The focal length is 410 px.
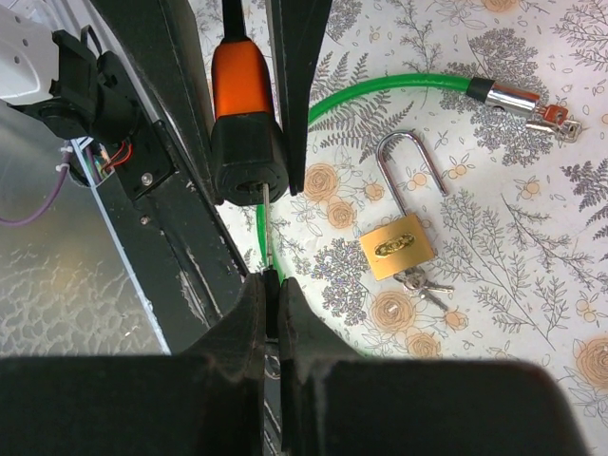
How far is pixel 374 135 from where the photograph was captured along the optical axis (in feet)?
1.360

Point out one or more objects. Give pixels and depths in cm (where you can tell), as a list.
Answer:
- orange-and-black lock cylinder (243,114): 12.0 cm
- thin metal key (266,228)
- small brass padlock (394,246): 38.2 cm
- green cable (384,85)

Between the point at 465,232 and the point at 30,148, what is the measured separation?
568mm

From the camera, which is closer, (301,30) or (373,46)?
(301,30)

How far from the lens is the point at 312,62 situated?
11.6 centimetres

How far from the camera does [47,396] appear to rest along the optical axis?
31 millimetres

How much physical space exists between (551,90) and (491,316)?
0.674 ft

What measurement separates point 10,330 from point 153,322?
0.235 meters

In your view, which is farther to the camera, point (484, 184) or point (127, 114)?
point (127, 114)

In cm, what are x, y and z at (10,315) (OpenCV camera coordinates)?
(-40.1, 12.0, 53.1)

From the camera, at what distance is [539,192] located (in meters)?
0.369

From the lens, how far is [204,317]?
44.5cm

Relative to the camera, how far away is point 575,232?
1.173ft

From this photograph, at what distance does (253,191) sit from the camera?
13.1 centimetres

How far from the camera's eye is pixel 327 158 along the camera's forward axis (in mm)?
426

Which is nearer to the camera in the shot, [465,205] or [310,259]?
[465,205]

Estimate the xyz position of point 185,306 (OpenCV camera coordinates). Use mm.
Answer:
(-133, 88, 453)

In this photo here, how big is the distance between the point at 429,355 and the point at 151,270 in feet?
1.031
